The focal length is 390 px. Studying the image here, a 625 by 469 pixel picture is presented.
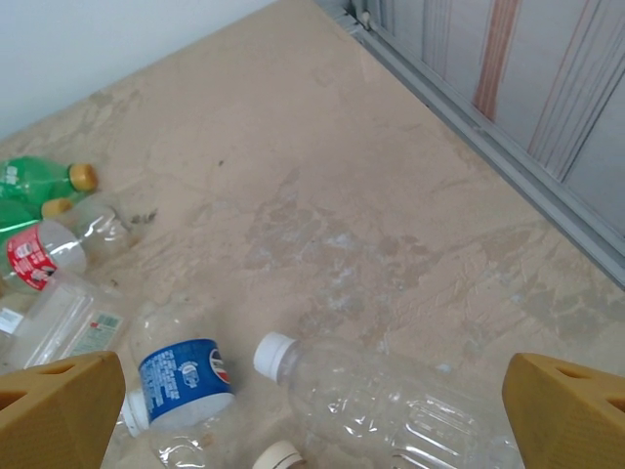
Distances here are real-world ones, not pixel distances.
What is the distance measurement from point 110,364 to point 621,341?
0.308m

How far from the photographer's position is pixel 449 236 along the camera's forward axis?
1.053ft

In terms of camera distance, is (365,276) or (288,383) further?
(365,276)

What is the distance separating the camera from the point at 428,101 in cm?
41.9

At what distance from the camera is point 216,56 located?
1.736 ft

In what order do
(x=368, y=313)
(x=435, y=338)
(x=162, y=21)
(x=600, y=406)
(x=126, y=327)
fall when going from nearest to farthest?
(x=600, y=406) → (x=435, y=338) → (x=368, y=313) → (x=126, y=327) → (x=162, y=21)

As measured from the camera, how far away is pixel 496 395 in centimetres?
25.7

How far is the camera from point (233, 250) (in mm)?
361

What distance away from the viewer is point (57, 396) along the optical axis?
72mm

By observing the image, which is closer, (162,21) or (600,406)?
(600,406)

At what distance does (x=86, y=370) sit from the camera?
0.081 m

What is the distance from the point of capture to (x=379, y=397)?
8.70 inches

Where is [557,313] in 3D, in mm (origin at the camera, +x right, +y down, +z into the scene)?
(177, 58, 274)

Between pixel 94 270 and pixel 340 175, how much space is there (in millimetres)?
262

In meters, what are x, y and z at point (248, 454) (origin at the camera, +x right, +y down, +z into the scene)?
(-0.044, 0.158, 0.271)

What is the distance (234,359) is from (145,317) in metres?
0.076

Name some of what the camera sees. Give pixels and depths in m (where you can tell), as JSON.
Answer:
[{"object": "clear white-capped bottle", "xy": [391, 405]}, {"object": "blue-labelled bottle", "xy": [187, 382], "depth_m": 0.251}]

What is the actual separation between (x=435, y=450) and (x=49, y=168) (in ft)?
1.504
